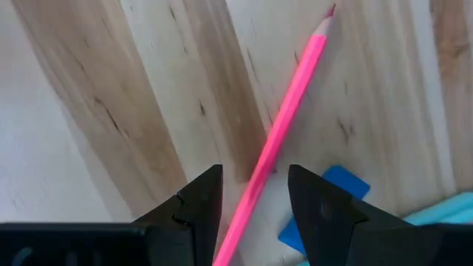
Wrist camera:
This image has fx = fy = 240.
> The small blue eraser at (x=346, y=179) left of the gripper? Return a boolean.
false
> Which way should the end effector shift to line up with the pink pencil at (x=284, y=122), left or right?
right
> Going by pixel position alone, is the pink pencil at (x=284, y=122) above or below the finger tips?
above
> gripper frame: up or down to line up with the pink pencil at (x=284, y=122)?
up
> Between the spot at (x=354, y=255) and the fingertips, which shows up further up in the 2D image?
the fingertips
